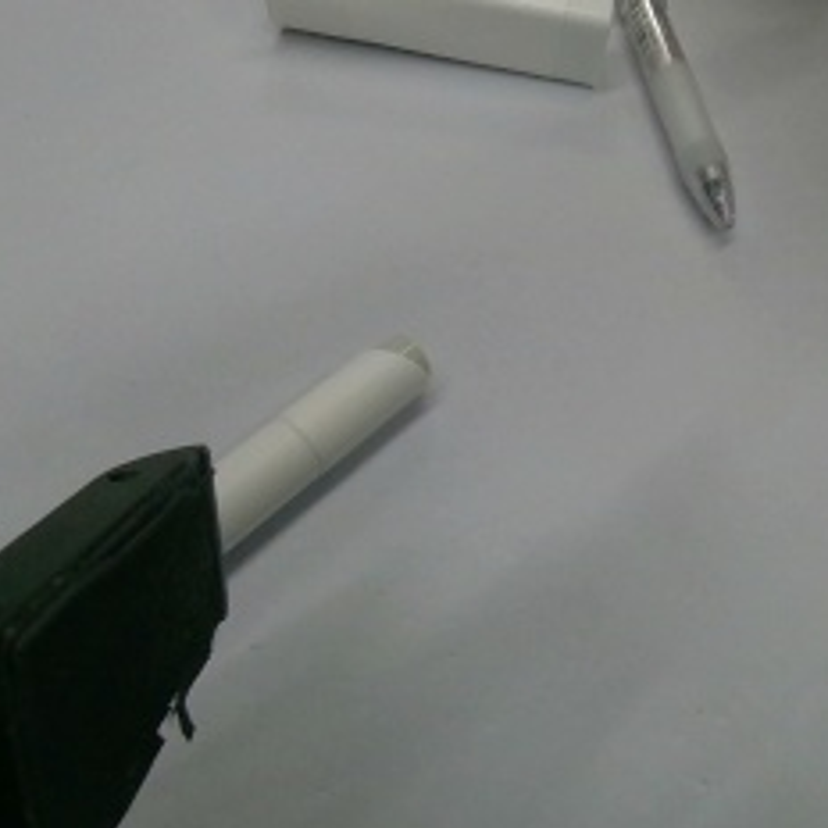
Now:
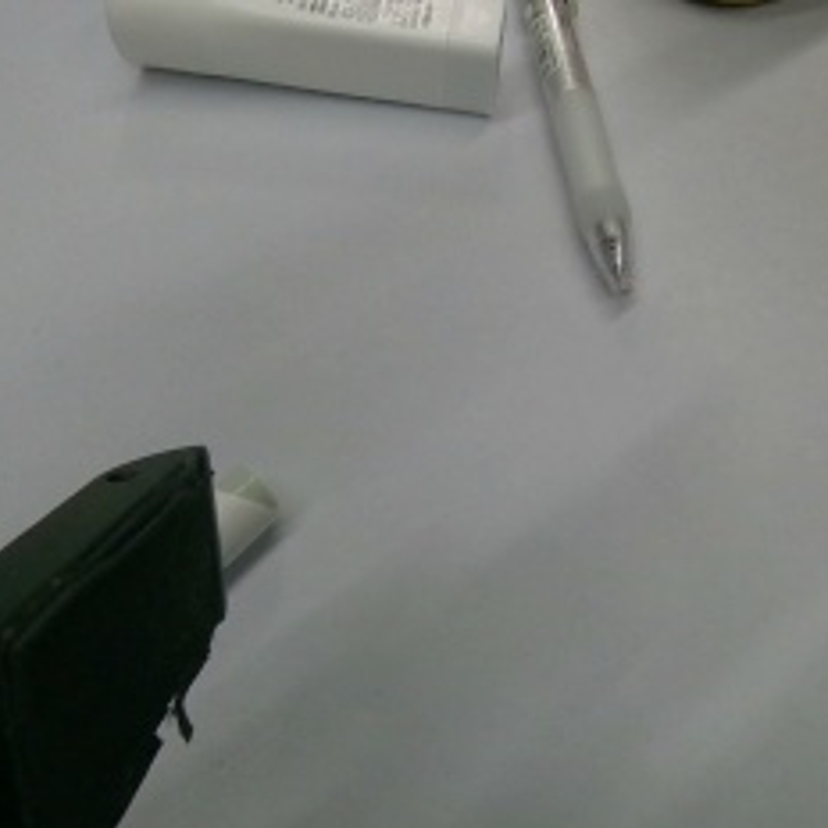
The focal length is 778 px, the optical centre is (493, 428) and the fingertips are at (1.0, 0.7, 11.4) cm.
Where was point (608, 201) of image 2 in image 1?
[708, 152]
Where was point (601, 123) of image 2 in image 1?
[695, 85]
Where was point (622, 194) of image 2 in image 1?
[720, 146]
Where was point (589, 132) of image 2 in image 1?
[685, 93]
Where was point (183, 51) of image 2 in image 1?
[325, 12]
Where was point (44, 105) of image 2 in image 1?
[192, 54]
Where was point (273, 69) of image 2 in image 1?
[402, 33]
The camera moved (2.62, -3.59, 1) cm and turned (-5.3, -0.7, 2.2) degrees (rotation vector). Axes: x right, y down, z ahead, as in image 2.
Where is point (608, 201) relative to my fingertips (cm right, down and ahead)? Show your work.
In image 1: (708, 152)
Lens distortion: small
With the camera's turn undone = (708, 152) rotated by (5.3, 0.7, -2.2) degrees = (714, 58)
Parallax in y = 58 - 201 = -143 px
Pixels from centre = 58 - 428 = -370 px
Depth = (focal length * move down - pixels from centre * move ahead) / parallax = (778 * (-3.59) - (-370) * 1) / (-143) = (-2793.02 - (-370)) / (-143) = -2423.02 / (-143) = 16.9 cm
Right of the camera = (x - centre x) * depth / focal length = (608 - 493) * 16.9 / 778 = 2.5 cm
Down from the camera = (y - centre y) * depth / focal length = (201 - 428) * 16.9 / 778 = -4.9 cm
From the fingertips = (right, down, depth) - fingertips = (2.5, -4.9, 16.9) - (1.0, 0.7, 11.4) = (1.5, -5.6, 5.5) cm
Between the fingers? no
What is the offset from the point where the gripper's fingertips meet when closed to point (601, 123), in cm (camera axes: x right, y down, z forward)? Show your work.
In image 1: (695, 85)
Lens distortion: small
With the camera's turn undone = (695, 85) rotated by (5.3, 0.7, -2.2) degrees = (700, -14)
Parallax in y = -14 - 123 = -137 px
Pixels from centre = -14 - 428 = -442 px
Depth = (focal length * move down - pixels from centre * move ahead) / parallax = (778 * (-3.59) - (-442) * 1) / (-137) = (-2793.02 - (-442)) / (-137) = -2351.02 / (-137) = 17.2 cm
Right of the camera = (x - centre x) * depth / focal length = (601 - 493) * 17.2 / 778 = 2.4 cm
Down from the camera = (y - centre y) * depth / focal length = (123 - 428) * 17.2 / 778 = -6.7 cm
From the fingertips = (right, down, depth) - fingertips = (2.4, -6.7, 17.2) - (1.0, 0.7, 11.4) = (1.4, -7.4, 5.8) cm
Between the fingers? no
